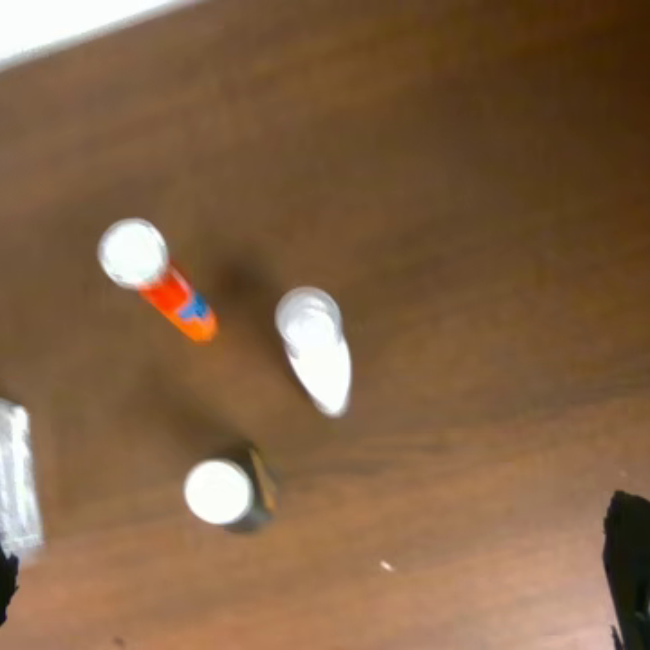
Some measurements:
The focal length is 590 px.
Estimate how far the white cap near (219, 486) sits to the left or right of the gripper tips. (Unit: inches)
left 1.2in
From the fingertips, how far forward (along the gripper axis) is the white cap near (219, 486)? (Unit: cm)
16.0cm
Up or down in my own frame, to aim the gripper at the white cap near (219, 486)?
down
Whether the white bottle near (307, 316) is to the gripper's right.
yep
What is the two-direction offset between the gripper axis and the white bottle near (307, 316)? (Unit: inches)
right 0.6in, then down 1.8in
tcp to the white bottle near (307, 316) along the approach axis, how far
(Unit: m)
0.191m
